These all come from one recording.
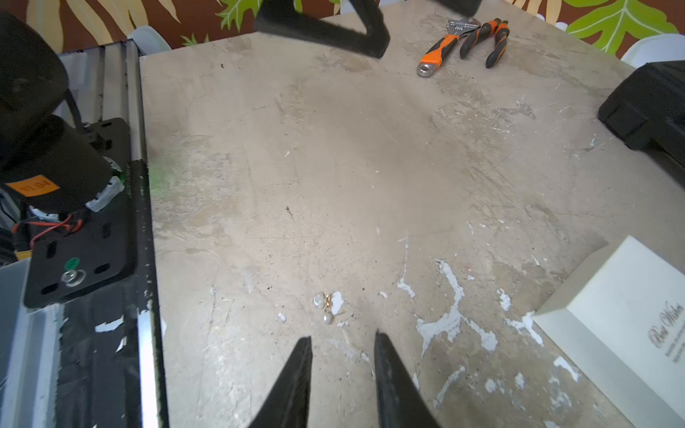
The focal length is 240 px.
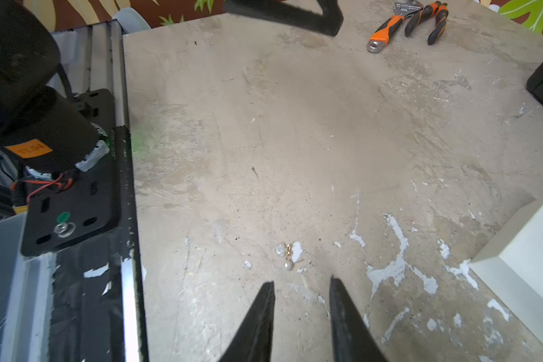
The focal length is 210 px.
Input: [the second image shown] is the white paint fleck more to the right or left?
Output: Right
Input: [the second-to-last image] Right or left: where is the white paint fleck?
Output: Right
